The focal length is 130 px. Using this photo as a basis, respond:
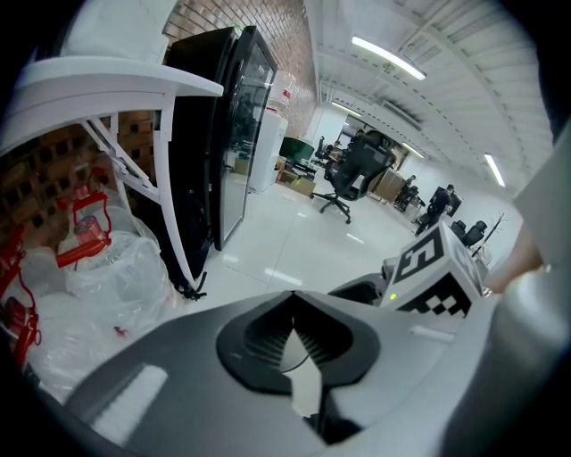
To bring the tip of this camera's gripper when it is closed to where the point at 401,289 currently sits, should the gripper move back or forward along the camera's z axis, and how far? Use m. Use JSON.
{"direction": "back", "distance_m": 0.033}

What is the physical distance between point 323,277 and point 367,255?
2.289 ft

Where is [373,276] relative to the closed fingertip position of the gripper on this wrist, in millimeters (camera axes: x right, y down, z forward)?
(118, 21, 65)

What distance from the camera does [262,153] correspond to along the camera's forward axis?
1.241 metres

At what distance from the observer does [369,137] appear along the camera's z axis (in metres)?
1.035

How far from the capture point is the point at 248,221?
107.5 cm

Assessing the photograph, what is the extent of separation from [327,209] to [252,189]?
3.420ft

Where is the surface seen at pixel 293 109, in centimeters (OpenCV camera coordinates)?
(10.7, -240.0, 225.8)

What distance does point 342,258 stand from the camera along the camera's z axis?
1117 mm

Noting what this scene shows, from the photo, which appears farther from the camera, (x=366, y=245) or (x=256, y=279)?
(x=366, y=245)

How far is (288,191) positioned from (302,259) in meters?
1.142

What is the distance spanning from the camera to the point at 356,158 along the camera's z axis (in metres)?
1.216

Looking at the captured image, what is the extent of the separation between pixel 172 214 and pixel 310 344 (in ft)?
1.349

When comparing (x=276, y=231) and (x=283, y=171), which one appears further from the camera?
(x=283, y=171)

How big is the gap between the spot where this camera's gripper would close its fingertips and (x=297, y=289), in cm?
72.3

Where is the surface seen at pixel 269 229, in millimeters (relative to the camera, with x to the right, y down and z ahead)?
(-154, 31, 1092)

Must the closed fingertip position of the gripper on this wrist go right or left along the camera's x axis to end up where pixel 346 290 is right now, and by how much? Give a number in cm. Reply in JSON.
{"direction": "right", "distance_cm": 8.5}

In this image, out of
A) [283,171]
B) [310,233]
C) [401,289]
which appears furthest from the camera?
[283,171]

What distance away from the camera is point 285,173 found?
6.049 ft

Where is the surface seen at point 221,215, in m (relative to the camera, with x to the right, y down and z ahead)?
(-0.328, -0.051, 0.619)

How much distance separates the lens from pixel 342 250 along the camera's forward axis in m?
1.207

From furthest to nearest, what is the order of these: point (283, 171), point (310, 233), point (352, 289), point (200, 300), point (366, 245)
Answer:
point (283, 171), point (366, 245), point (310, 233), point (200, 300), point (352, 289)

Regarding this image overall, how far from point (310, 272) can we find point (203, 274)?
2.144 ft

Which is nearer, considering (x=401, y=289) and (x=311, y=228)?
(x=401, y=289)

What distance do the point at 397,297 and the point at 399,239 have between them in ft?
8.896

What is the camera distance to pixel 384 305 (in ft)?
0.265

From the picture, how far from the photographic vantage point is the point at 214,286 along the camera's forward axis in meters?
0.600
